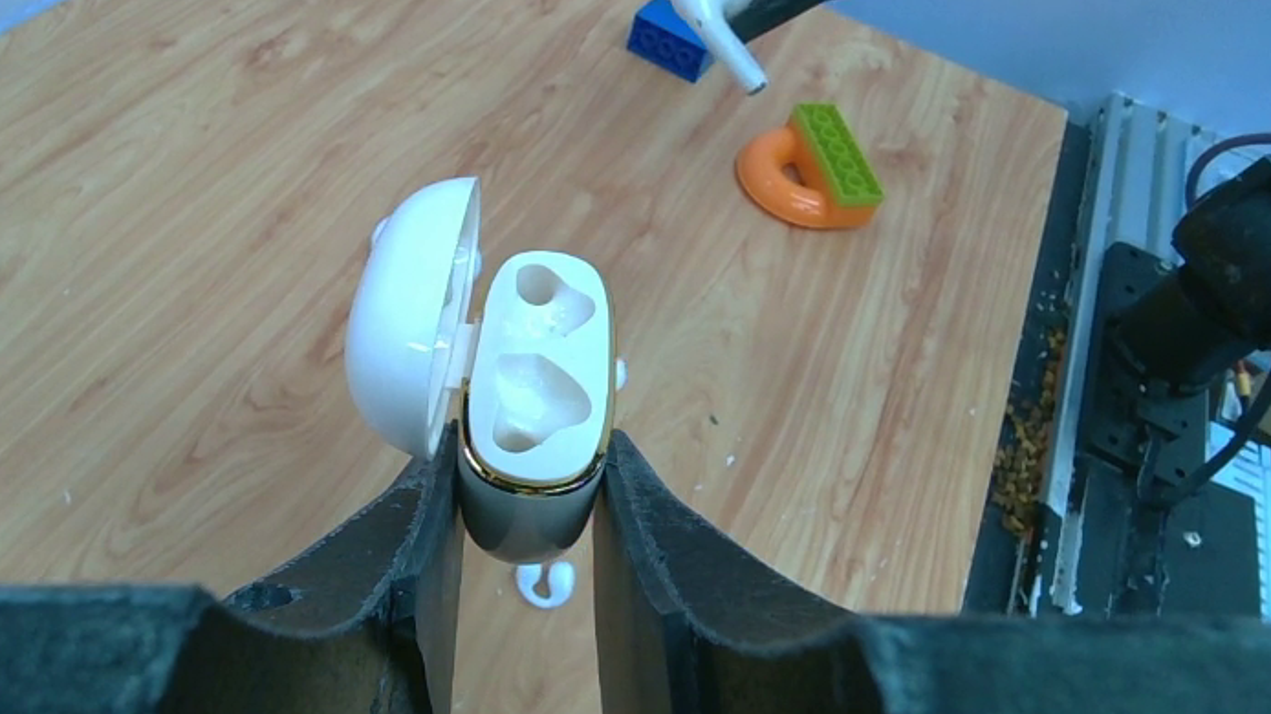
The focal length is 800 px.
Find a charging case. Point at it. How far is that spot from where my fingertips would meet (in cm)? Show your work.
Where the fingertips would meet: pixel (532, 442), depth ≈ 14.9 cm
Charging case: pixel (522, 361), depth ≈ 12.3 cm
Forward = object depth − fingertip depth = 12.3 − 14.9 = -2.6 cm
Right of the fingertips ≈ -0.1 cm
Down from the fingertips ≈ -1.6 cm
Distance = √(forward² + right² + down²) = √((-2.6)² + (-0.1)² + (-1.6)²) = 3.1 cm
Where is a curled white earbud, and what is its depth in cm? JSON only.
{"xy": [528, 588], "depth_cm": 37.7}
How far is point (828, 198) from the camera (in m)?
0.534
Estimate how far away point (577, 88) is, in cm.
59.9
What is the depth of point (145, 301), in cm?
44.2
